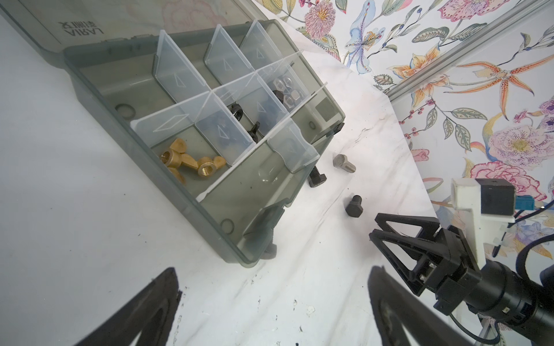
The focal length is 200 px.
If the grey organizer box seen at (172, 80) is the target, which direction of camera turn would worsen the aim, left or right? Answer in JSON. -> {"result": "right"}
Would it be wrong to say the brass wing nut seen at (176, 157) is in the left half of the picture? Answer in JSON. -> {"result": "no"}
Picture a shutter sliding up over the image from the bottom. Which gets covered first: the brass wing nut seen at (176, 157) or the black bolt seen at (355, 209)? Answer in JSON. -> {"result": "the black bolt"}
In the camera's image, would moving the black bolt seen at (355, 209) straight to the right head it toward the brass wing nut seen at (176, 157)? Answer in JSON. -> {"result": "no"}
